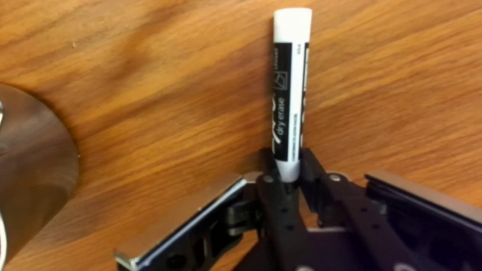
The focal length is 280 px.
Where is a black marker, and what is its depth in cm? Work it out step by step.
Position in the image: (289, 101)
Endpoints: (272, 94), (305, 95)
Size in pixels = sqrt((305 - 272)^2 + (95 - 94)^2) = 33 px
Real size ≈ 1.6 cm
Depth = focal length * real size / size in pixels = 280 * 1.6 / 33 = 13.6 cm
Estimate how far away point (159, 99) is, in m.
0.159
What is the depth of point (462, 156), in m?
0.176
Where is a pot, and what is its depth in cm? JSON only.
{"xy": [35, 166], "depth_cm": 12.8}
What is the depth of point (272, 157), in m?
0.156
